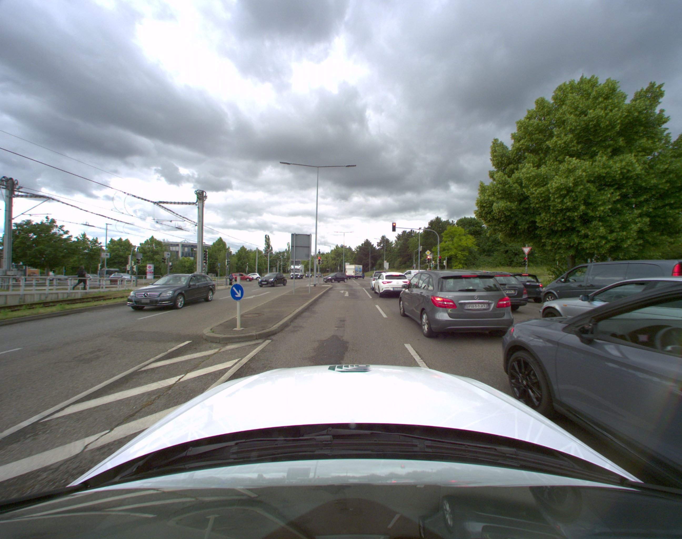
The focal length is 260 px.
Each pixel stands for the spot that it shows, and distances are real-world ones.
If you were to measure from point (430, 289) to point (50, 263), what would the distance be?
41354 mm

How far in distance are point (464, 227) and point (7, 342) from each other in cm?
8514

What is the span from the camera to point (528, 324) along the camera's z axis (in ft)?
9.14

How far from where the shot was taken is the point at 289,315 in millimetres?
7979

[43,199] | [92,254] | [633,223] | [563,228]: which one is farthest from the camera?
[92,254]

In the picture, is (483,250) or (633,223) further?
(483,250)

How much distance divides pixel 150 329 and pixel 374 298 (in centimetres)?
982

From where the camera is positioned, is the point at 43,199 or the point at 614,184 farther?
the point at 43,199

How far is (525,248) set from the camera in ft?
81.5

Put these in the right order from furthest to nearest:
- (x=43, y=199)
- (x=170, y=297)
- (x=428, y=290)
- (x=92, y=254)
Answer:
(x=92, y=254)
(x=43, y=199)
(x=170, y=297)
(x=428, y=290)

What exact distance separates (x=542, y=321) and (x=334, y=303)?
31.5 feet

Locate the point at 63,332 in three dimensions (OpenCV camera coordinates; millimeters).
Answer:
(-7211, 1637, 6527)

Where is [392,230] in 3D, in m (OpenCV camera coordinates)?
(5.03, -3.97, 27.19)

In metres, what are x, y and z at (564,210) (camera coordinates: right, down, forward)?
(10.97, -2.83, 12.79)

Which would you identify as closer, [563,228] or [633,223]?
[633,223]

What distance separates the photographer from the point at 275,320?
707 centimetres

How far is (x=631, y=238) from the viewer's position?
11.6 metres

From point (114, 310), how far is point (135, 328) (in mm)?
5135

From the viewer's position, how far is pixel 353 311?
9.47 metres

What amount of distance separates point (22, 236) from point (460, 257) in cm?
7272

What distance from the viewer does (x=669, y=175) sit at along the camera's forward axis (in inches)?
464

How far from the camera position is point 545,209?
44.7ft

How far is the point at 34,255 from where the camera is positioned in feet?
86.1
